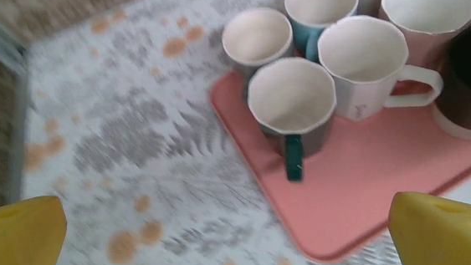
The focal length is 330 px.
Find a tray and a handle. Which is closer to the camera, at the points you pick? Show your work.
Tray: at (386, 154), depth ≈ 36.6 cm
Handle: at (294, 141), depth ≈ 29.7 cm
Comparison: 29.7 < 36.6
Closer to the camera: handle
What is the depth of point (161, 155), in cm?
44.3
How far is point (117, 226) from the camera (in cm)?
40.8
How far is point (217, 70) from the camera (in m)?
0.492
